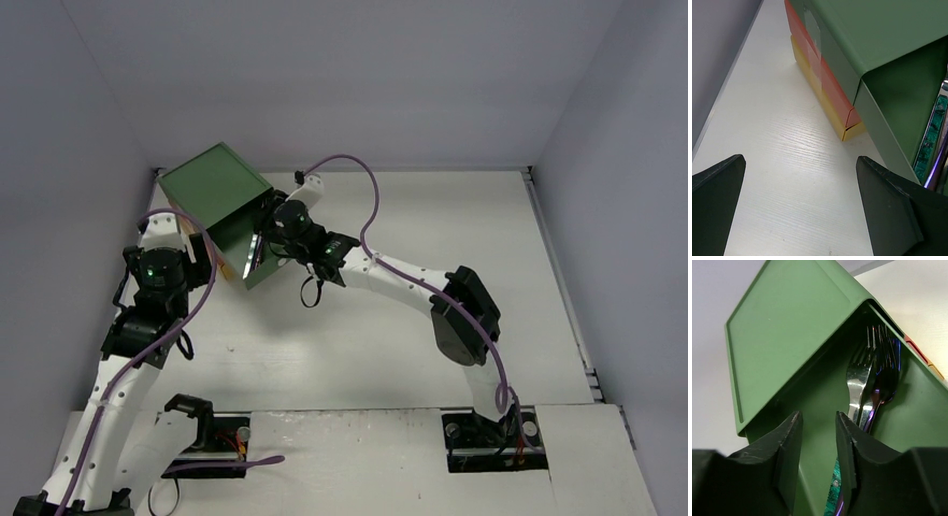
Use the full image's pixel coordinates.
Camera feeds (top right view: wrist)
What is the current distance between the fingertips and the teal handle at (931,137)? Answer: 165 mm.
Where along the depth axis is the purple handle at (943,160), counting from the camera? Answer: 230 mm.
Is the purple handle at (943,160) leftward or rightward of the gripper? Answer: Right.
